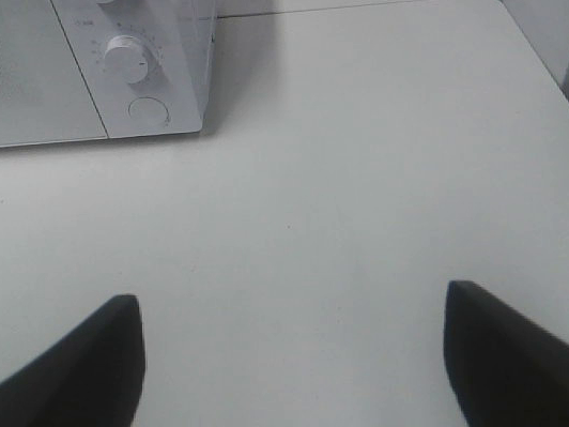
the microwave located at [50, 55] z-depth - 443 mm
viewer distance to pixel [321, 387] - 361 mm
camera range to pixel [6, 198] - 491 mm
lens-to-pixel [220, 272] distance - 425 mm
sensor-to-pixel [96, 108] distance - 488 mm
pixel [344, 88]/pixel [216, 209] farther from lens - pixel [344, 88]
